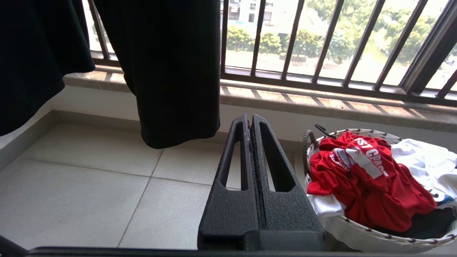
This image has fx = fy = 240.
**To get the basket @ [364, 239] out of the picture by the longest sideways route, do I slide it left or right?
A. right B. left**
B. left

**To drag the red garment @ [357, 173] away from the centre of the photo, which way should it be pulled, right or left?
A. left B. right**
B. right

